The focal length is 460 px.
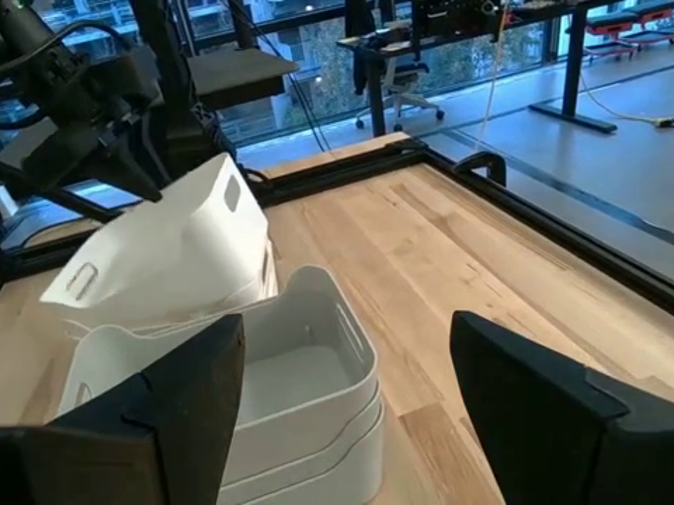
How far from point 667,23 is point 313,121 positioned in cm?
358.3

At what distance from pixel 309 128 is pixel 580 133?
75.31 inches

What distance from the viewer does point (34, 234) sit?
2.591 feet

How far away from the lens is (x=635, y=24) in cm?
423.9

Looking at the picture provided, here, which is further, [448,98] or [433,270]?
[448,98]

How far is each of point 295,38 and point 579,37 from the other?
6.288 ft

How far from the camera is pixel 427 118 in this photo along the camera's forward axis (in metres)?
3.694

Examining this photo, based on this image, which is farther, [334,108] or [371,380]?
[334,108]

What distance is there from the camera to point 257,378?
0.389 m

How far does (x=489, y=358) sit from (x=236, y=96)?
1.123 meters

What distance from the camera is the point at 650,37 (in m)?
4.296

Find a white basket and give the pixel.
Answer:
(173, 240)

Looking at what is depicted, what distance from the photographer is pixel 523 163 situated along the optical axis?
286.5cm

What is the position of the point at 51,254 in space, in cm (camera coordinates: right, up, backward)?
(-45.6, -0.3, -69.6)

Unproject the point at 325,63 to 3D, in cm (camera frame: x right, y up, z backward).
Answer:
(-9.6, 144.0, -346.9)

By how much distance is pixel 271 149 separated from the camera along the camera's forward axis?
11.222 ft

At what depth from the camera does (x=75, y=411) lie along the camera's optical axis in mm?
60
